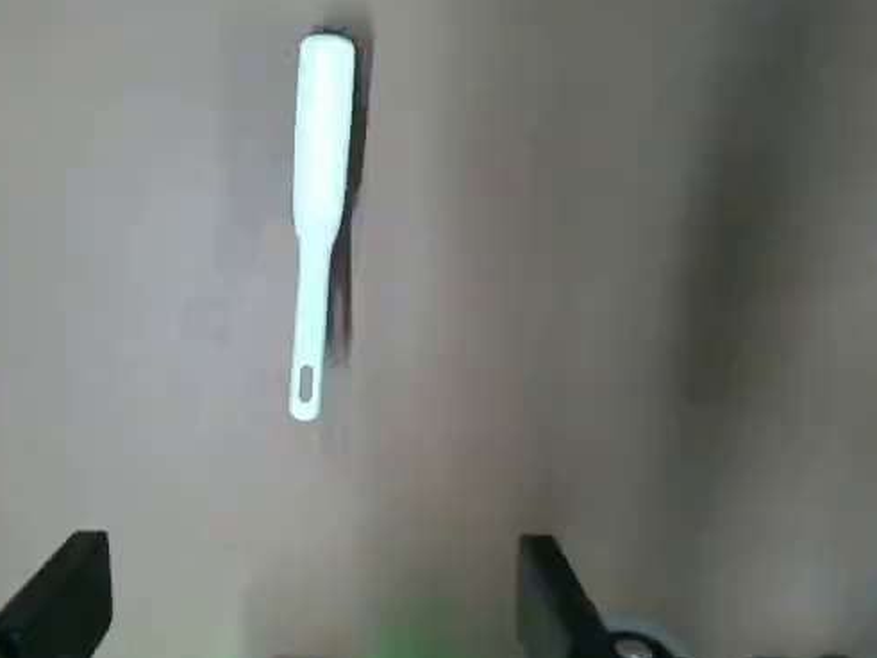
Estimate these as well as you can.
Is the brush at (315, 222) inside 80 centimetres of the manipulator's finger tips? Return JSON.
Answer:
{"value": true}
